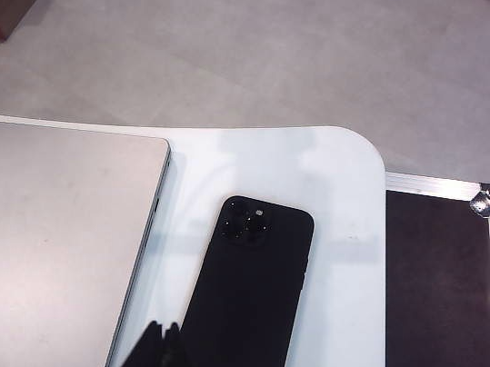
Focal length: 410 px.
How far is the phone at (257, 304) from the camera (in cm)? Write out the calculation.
Physical span: about 7.7 cm
Edge pixels: (194, 290), (294, 313)
Span in the image = sqrt((294 - 194)^2 + (313 - 290)^2) = 103 px
Distance from the camera = focal length * physical span / span in the image = 410 * 7.7 / 103 = 30.7 cm
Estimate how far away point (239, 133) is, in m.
0.411
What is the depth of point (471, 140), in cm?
112.9
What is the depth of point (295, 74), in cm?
132.5
